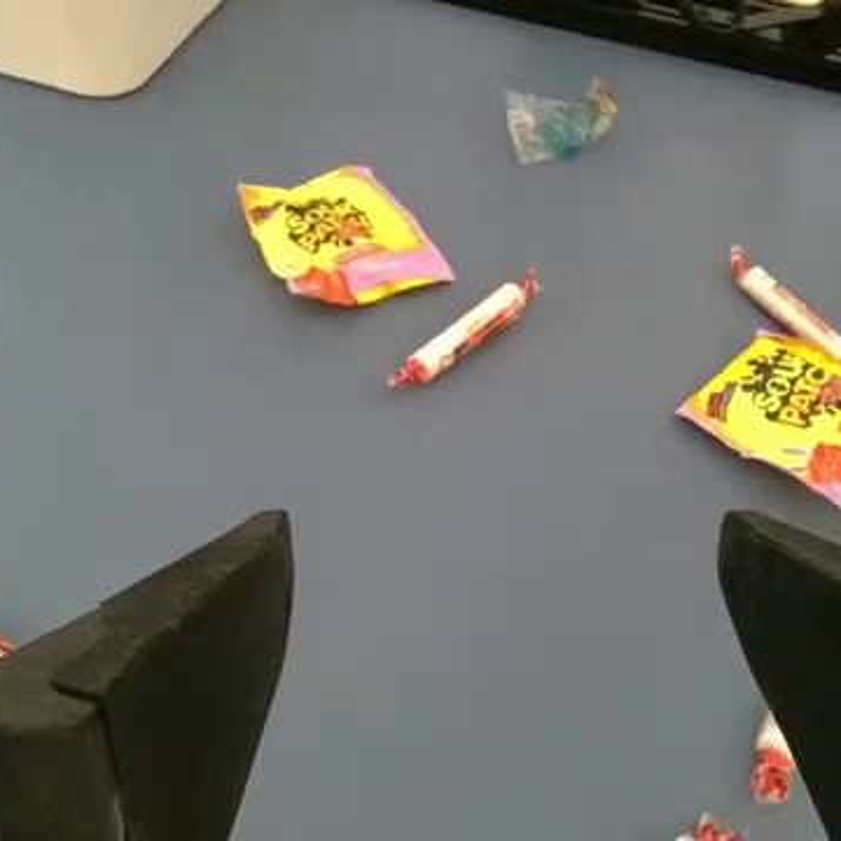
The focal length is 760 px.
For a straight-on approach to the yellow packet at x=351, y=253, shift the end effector 5 centimetres to the left and 2 centimetres up.
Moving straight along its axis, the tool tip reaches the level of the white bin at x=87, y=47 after 30 centimetres.
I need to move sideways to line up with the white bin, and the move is 18 centimetres to the left.
